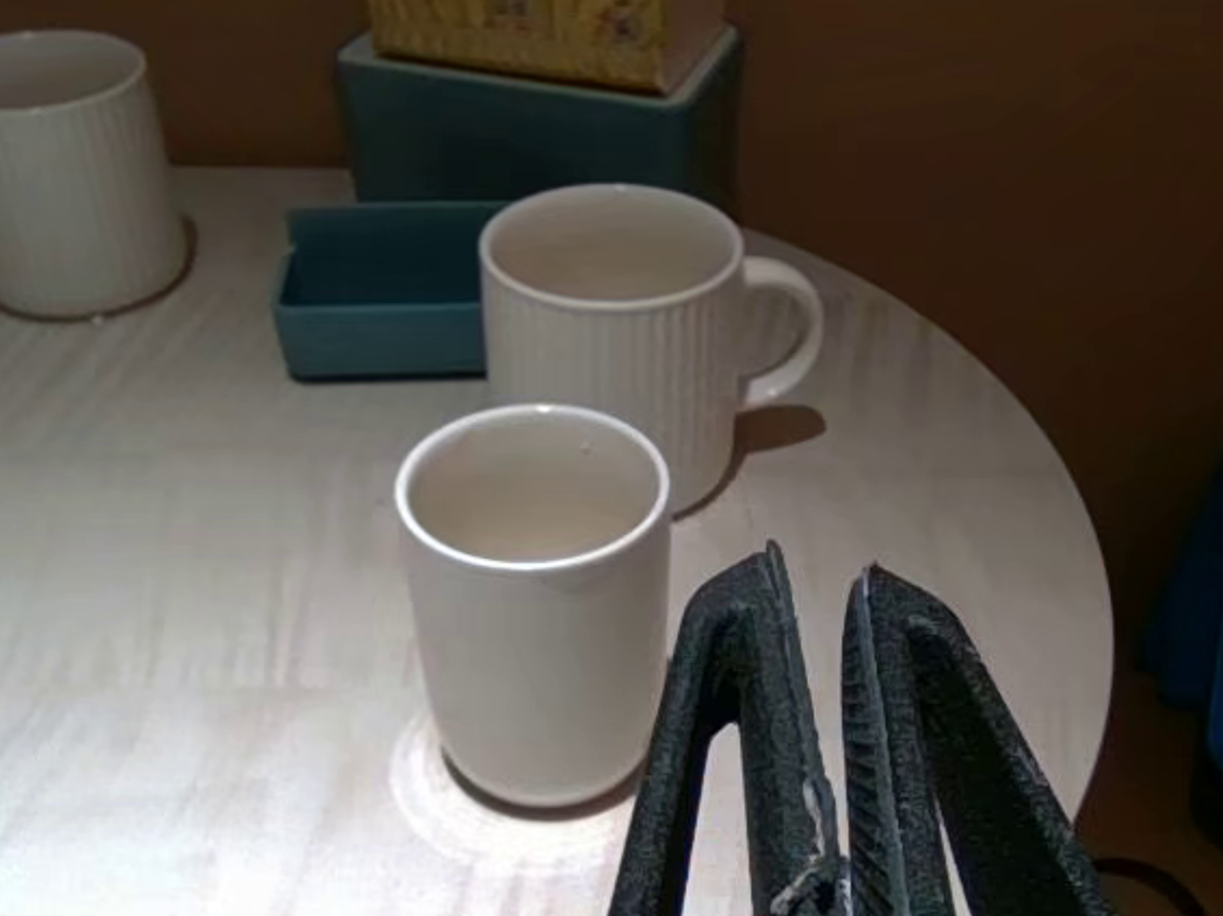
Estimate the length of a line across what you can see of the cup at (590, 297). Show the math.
Physical size ≈ 12.0 cm
Edge pixels: (483, 233), (767, 402)
Size in pixels = √((767 − 483)² + (402 − 233)²) = 330 px
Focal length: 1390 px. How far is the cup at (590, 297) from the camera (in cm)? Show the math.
Depth = focal length × physical size / size in pixels = 1390 × 12.0 / 330 = 50.5 cm
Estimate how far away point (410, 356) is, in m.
0.57
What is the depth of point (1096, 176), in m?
0.75
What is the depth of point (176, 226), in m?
0.63
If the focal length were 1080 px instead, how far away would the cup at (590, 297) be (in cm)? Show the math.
Depth = focal length × physical size / size in pixels = 1080 × 12.0 / 330 = 39.3 cm
